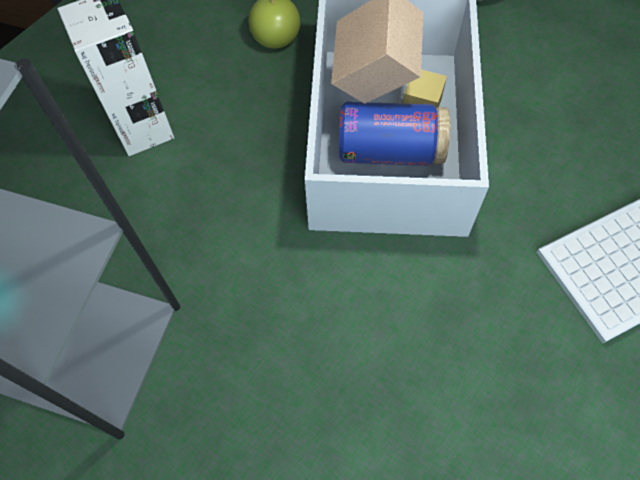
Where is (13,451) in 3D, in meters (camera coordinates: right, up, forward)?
(-0.334, -0.230, 0.697)

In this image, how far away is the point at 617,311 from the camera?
735mm

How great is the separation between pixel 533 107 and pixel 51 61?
699 millimetres

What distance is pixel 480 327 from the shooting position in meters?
0.75

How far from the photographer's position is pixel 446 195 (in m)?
0.71

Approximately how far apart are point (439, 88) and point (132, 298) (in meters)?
0.47

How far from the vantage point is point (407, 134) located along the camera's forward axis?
0.78 m

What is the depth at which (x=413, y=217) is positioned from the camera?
0.76 meters

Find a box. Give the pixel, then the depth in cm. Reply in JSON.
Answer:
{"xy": [378, 48], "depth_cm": 71.8}

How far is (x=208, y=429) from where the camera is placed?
70.3 cm

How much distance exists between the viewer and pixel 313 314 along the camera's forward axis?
0.76m

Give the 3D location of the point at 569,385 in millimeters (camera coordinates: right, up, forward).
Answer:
(279, -163, 716)

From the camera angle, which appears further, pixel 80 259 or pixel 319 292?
pixel 319 292

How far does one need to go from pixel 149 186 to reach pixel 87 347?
8.84 inches

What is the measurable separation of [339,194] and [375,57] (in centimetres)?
15.8

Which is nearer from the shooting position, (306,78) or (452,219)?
(452,219)

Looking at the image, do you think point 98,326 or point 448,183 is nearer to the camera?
point 448,183

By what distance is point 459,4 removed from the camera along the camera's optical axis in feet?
2.76
